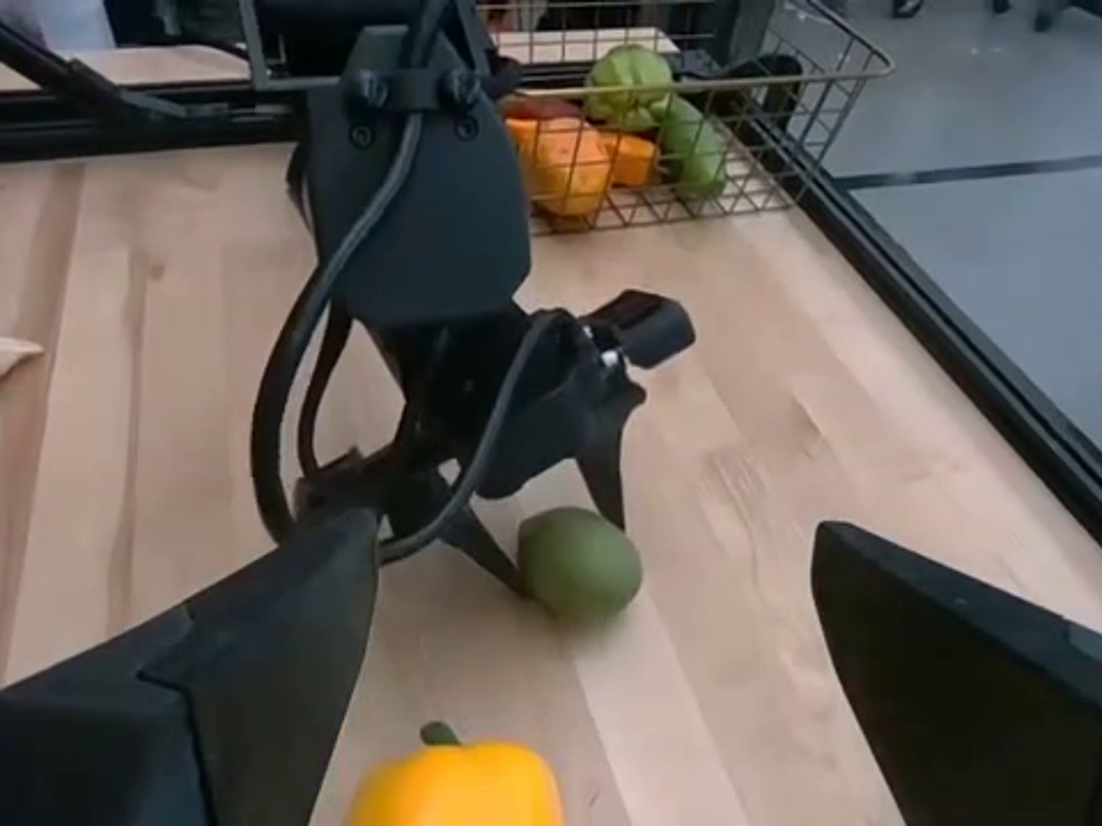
Up or down: where is the round green fruit near column 579, row 554 in the image relative to the yellow pepper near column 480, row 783?
a. down
b. up
Answer:
b
I need to know whether the round green fruit near column 579, row 554 is narrow enough for fingers that open to 2.4 centimetres. Is it?
a. No
b. Yes
Answer:
a
